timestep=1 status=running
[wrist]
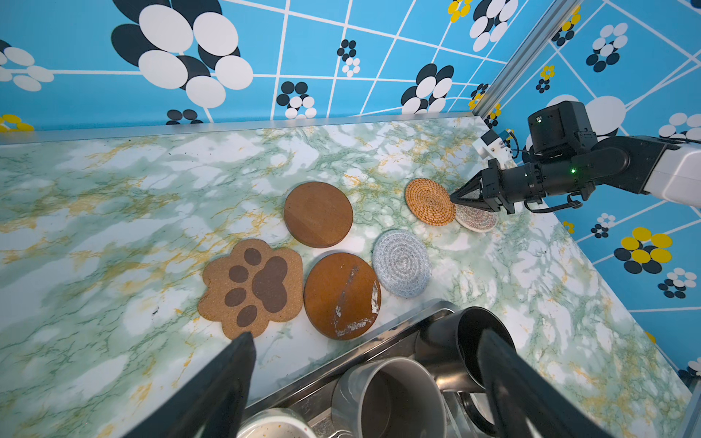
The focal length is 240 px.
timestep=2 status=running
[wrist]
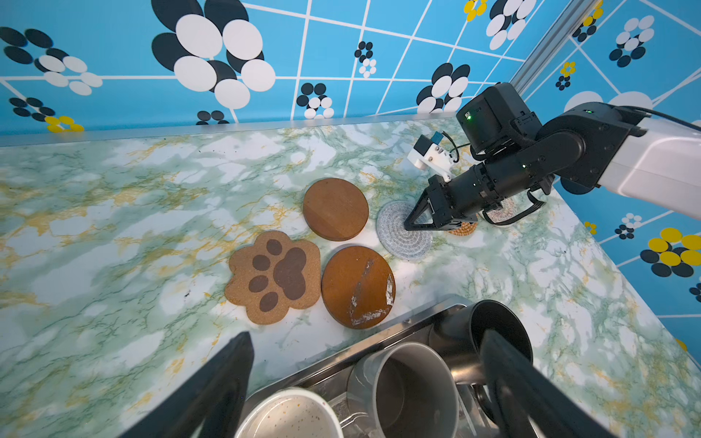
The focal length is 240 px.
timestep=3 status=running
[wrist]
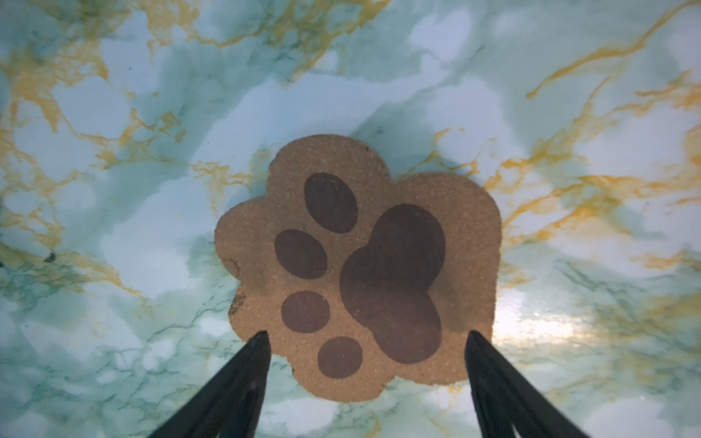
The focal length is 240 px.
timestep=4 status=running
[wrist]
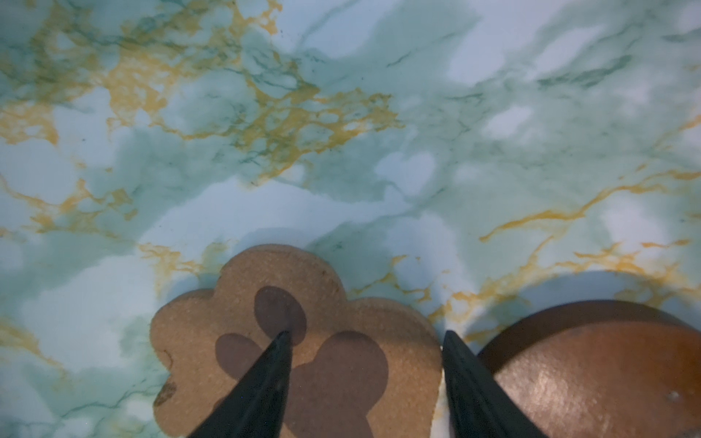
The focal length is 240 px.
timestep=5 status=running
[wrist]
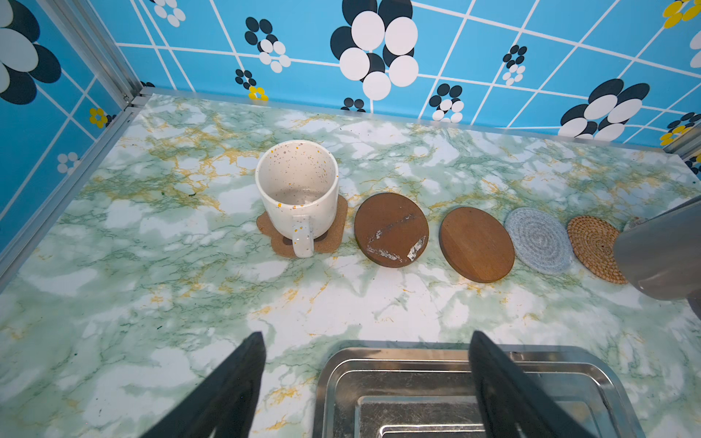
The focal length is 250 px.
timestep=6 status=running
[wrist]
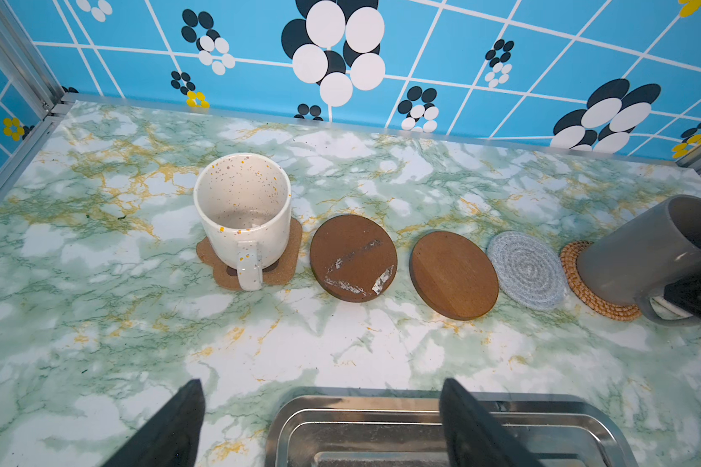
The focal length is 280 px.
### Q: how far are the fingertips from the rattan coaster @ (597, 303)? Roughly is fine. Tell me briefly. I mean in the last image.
Something like 44 centimeters.

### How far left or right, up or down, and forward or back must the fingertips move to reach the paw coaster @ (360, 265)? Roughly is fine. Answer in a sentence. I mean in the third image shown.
The fingertips need to go 0 centimeters to the left, 2 centimeters up and 2 centimeters forward.

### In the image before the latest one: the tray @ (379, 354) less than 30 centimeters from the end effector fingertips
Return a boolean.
true

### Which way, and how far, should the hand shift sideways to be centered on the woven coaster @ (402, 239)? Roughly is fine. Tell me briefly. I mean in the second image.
Estimate: 7 centimeters to the right.

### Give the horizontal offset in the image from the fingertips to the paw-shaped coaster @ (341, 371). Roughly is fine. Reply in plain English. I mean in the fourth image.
1 centimeter to the left to line up with the paw-shaped coaster @ (341, 371).

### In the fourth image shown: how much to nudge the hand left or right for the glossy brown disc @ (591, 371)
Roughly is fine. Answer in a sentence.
That's 8 centimeters to the right.

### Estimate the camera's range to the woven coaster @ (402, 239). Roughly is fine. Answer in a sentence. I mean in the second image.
It's roughly 42 centimeters from the lens.

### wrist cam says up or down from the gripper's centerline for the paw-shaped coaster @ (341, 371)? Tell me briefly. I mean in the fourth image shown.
Needs to go down.

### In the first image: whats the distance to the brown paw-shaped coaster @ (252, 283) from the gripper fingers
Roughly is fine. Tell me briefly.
Roughly 27 centimeters.

